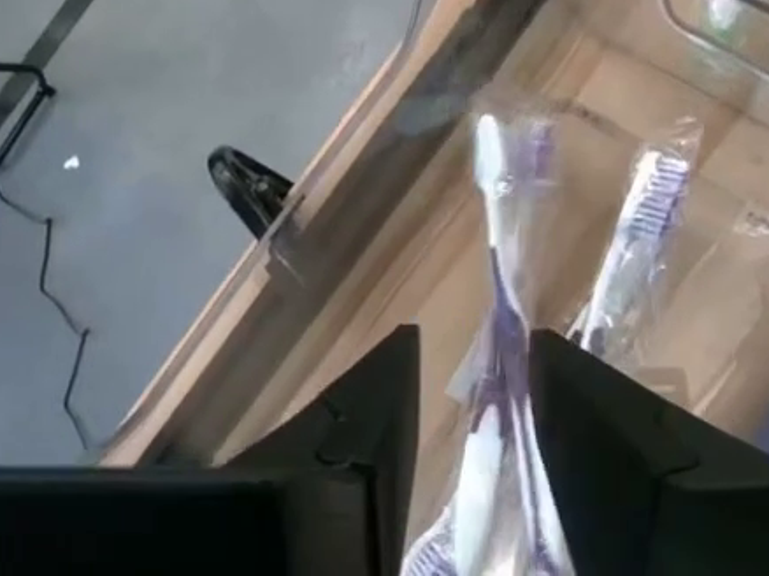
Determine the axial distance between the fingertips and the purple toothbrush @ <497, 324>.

Around 3.6 inches forward.

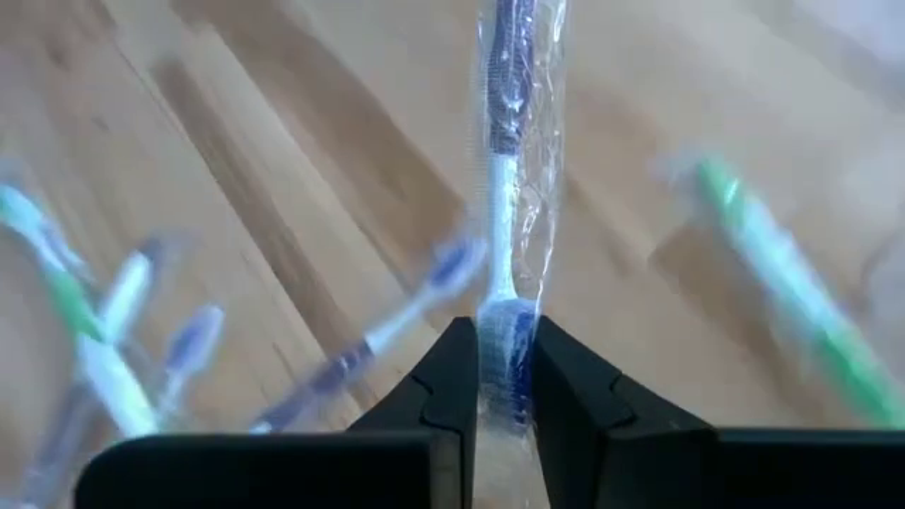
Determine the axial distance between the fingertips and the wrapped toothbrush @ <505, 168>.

Around 0.6 inches forward.

